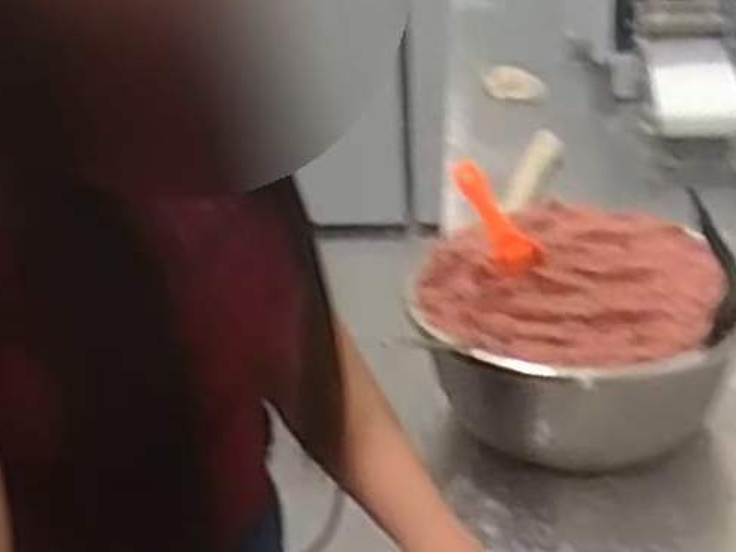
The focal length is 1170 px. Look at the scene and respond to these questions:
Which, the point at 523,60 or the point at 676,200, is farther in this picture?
the point at 523,60

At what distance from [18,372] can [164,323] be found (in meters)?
0.073

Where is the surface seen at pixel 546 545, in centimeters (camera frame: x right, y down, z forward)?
(13.7, 20.7, 89.2)

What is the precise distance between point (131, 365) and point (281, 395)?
210 millimetres

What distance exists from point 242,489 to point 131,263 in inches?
6.55

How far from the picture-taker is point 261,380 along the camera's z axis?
0.766 metres

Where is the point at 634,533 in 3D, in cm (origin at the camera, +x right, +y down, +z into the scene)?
(21.0, 20.3, 91.4)

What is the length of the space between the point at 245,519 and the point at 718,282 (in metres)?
0.475

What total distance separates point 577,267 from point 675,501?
0.210 metres

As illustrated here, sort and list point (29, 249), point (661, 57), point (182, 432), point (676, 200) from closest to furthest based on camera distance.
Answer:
point (29, 249) < point (182, 432) < point (676, 200) < point (661, 57)

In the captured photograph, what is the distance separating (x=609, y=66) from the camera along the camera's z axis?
171.9 centimetres

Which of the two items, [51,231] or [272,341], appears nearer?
[51,231]

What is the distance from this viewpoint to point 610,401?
0.959m

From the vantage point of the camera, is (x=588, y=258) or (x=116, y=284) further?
(x=588, y=258)

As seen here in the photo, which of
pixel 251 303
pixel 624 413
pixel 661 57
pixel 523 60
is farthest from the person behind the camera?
pixel 523 60

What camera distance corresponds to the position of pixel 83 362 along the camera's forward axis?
22.37 inches

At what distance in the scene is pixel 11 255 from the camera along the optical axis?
0.536 m

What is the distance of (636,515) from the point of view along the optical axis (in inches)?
36.36

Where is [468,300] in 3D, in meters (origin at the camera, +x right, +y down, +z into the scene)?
(0.084, 0.021, 0.973)

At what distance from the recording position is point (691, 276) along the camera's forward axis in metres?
0.964

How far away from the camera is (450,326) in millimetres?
963

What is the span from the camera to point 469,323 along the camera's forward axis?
3.124 ft

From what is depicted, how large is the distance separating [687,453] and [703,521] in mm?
59
